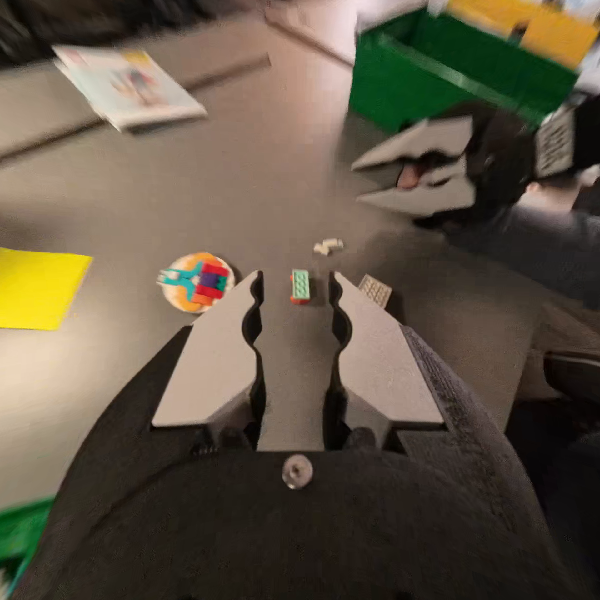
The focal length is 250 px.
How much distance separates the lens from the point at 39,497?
16.7 cm

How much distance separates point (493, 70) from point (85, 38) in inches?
99.88

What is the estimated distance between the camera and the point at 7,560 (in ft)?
0.487

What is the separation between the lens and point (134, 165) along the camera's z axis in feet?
1.025

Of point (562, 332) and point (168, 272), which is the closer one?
point (168, 272)

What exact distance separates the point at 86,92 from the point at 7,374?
1.207ft

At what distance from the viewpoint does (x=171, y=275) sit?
9.26 inches

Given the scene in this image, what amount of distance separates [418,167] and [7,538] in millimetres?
400

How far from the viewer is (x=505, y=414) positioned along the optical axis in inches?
9.31

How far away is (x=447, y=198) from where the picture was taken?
206 millimetres

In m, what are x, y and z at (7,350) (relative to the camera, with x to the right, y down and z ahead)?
(-0.235, 0.041, 0.202)

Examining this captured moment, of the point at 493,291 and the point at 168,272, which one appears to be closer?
the point at 168,272

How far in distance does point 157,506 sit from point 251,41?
73.3cm

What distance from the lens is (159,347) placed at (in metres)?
0.220

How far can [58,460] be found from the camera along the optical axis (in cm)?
17.6

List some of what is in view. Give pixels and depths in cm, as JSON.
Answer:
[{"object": "cream studded plate", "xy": [376, 290], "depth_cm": 26.1}, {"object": "flat yellow paper square", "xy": [35, 289], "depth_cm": 22.7}]

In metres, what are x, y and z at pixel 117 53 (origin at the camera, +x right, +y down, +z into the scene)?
(-0.287, -0.388, 0.396)

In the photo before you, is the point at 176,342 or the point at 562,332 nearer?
the point at 176,342
